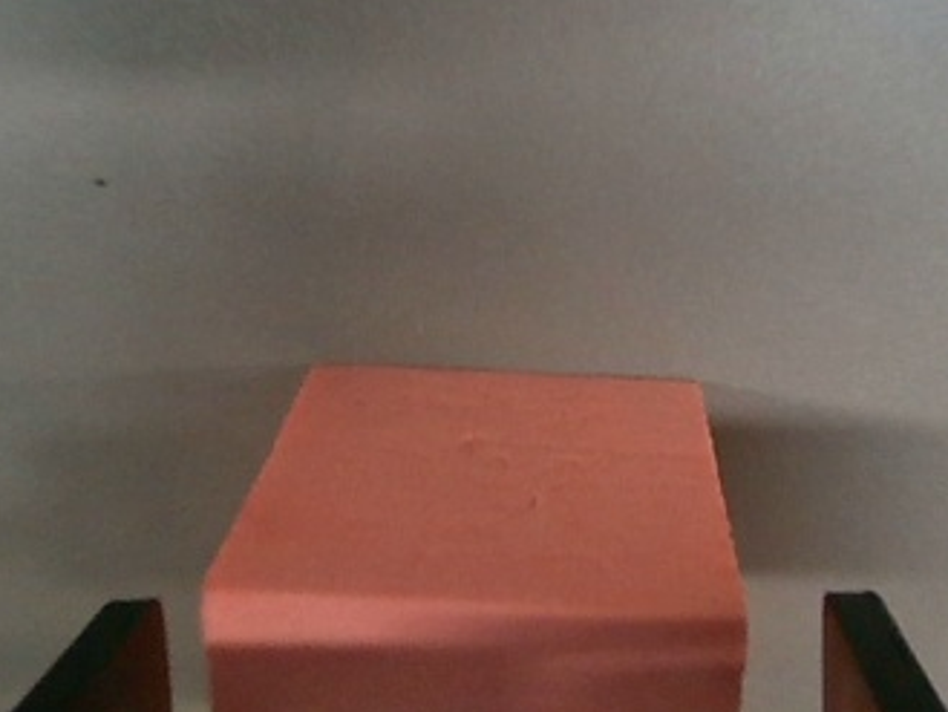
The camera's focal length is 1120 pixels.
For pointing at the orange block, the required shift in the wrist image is up.
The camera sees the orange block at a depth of 124 millimetres.
